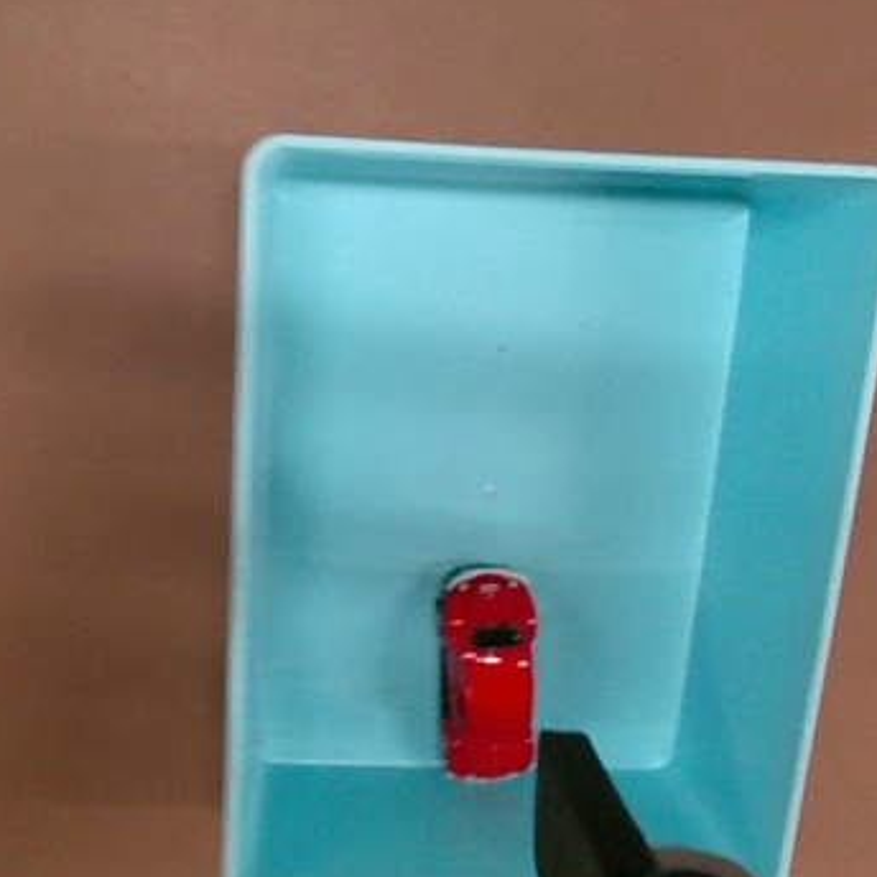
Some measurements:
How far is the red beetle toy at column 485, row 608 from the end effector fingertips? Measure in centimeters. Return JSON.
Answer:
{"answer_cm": 31.2}
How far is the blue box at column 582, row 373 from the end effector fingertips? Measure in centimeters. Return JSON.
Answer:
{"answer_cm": 33.8}
